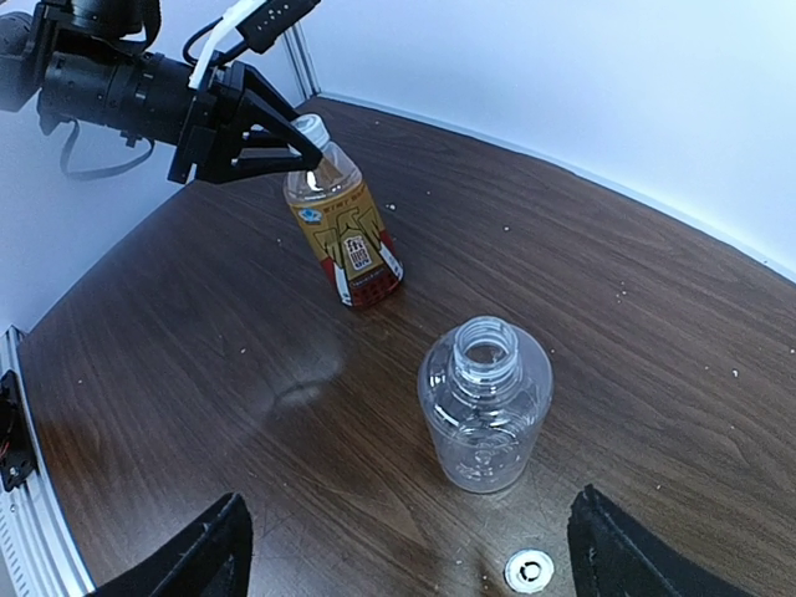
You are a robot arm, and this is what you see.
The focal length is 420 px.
From the camera's view, does putting your hand on the right side of the bottle near <485, 379> and pushing move the bottle near <485, 379> toward the white cap near <311, 124>?
a. no
b. yes
Answer:
b
To bring the camera into contact with one of the white cap near <311, 124> or the bottle near <485, 379>, which needs more travel?
a. the bottle
b. the white cap
Answer:
b
Would a robot that believes the white cap near <311, 124> is further right than the bottle near <485, 379> in this view be mistaken?
a. yes
b. no
Answer:
a
Suppose someone stood far beyond both objects, looking straight back toward the camera. Which would be nearer to them, the white cap near <311, 124> or the bottle near <485, 379>?
a. the white cap
b. the bottle
Answer:
a
